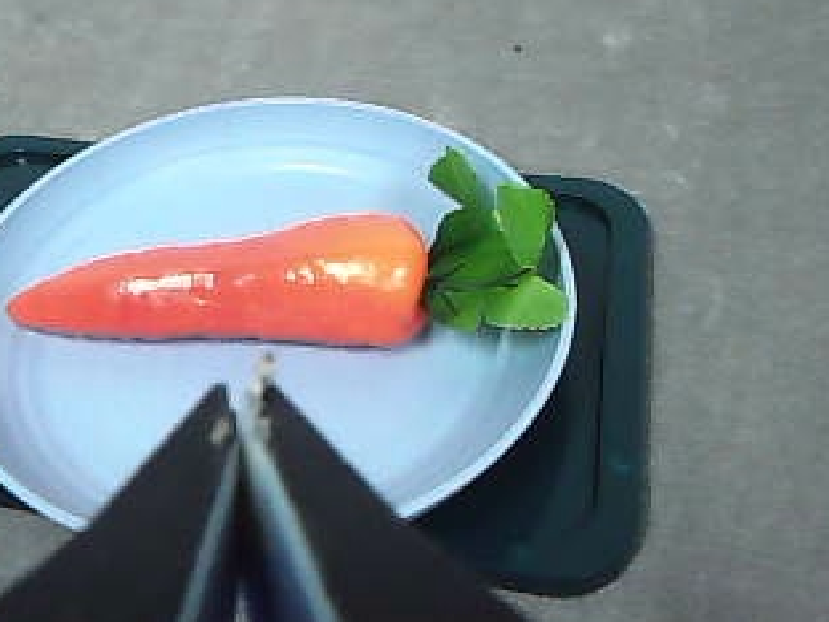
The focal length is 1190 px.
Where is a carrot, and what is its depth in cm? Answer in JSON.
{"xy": [221, 288], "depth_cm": 37.4}
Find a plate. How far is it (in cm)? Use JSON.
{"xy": [94, 418], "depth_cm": 37.5}
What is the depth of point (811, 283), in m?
0.393
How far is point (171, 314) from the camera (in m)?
0.380
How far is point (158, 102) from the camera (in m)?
0.512
